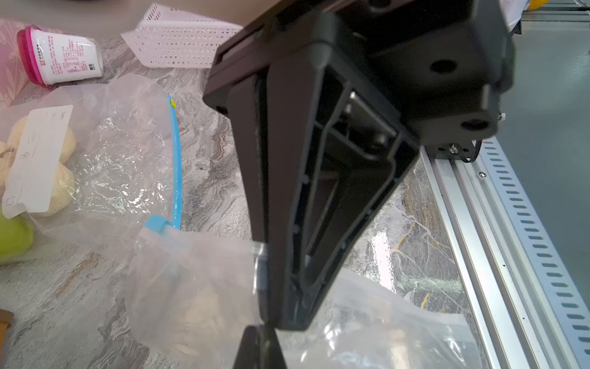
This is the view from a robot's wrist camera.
Q1. Please report the distance between the lens and the surface at [487, 322]. Use cm. No need to be exact. Digits only.
A1. 35

Q2. Is it the surface at [395, 176] or the surface at [544, 355] that's closer to the camera?
A2. surface at [395, 176]

Q3. Which of the two, the surface at [338, 245] or the surface at [531, 216], is further from the camera?
A3. surface at [531, 216]

Q4. Work out whether the surface at [23, 227] or the surface at [362, 181] is the more distant one.
A4. surface at [23, 227]

Q5. Using depth, how far is the surface at [338, 245] from the surface at [362, 181] in cm? No need to be exact. Digits only.
A5. 3

